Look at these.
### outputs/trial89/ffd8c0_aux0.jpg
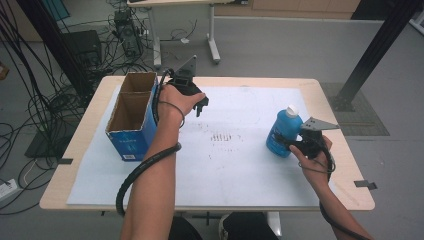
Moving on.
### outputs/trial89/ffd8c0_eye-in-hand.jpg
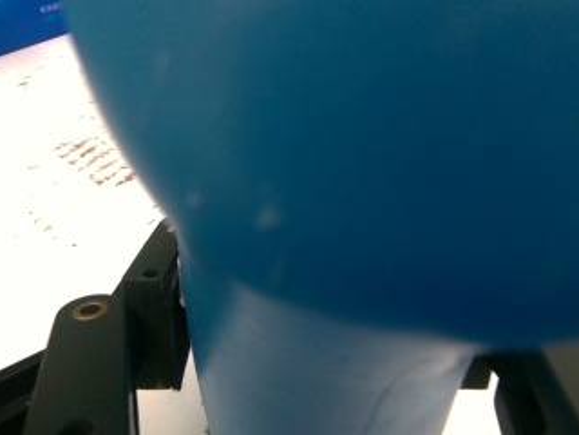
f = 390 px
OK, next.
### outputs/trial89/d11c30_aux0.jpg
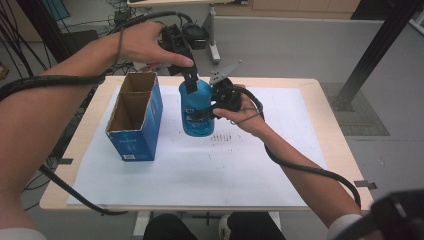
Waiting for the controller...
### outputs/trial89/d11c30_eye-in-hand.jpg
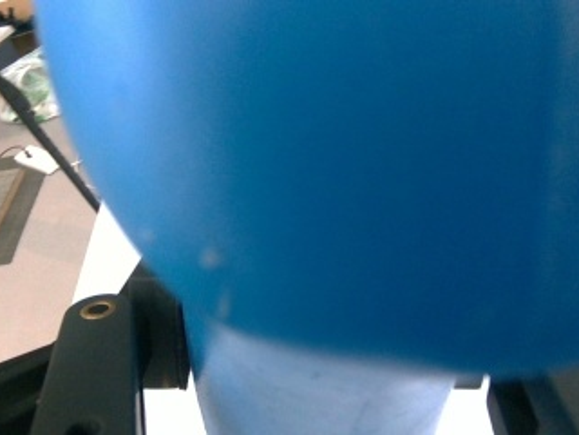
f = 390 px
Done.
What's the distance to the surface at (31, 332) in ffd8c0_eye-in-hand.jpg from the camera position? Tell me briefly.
About 164 millimetres.
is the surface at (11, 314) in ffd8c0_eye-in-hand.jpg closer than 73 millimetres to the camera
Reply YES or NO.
NO.
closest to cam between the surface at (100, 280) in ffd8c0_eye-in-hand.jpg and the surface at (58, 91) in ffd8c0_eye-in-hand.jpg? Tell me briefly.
The nearer one is the surface at (100, 280) in ffd8c0_eye-in-hand.jpg.
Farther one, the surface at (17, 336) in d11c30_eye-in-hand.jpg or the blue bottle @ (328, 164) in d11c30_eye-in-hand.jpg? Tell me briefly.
The surface at (17, 336) in d11c30_eye-in-hand.jpg, it's more distant.
